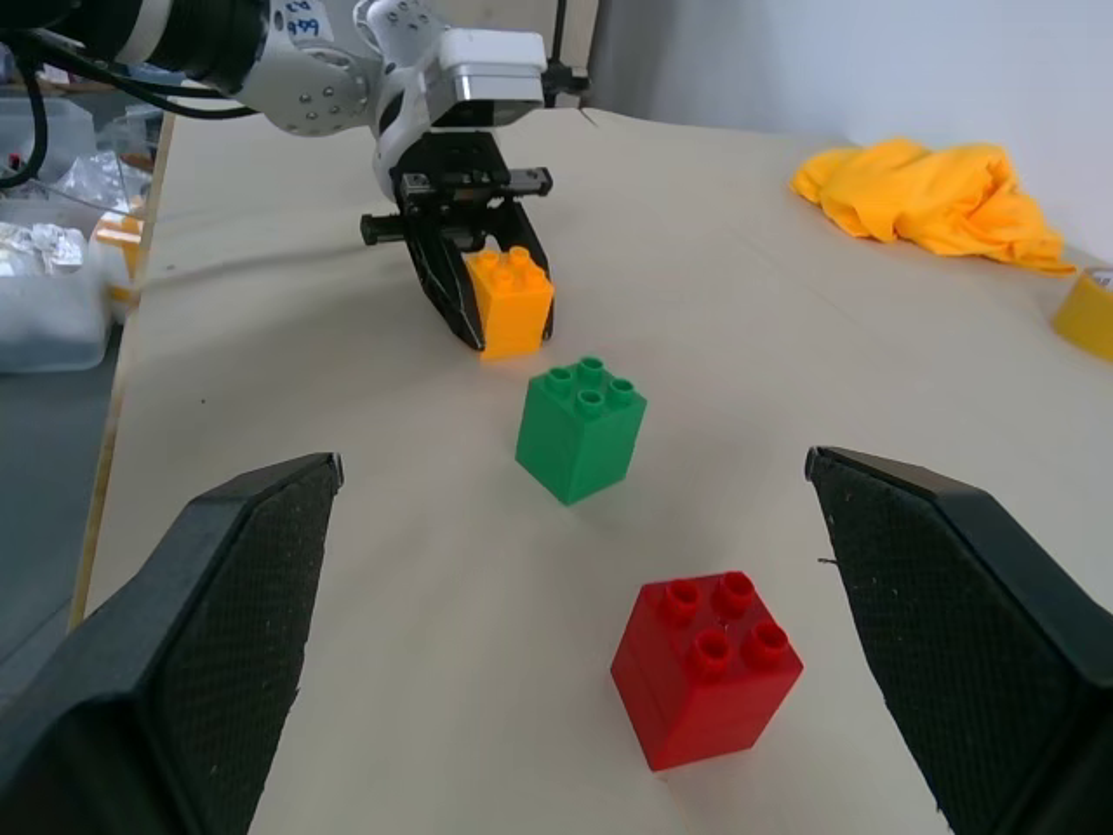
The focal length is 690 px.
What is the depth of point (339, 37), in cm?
32.2
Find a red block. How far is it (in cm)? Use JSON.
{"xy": [705, 668], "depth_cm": 15.4}
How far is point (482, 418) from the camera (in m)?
0.283
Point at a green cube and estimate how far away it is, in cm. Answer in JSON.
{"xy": [581, 418], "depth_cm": 23.2}
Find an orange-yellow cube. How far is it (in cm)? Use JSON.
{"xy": [512, 286], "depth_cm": 30.3}
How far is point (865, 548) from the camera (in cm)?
8.8
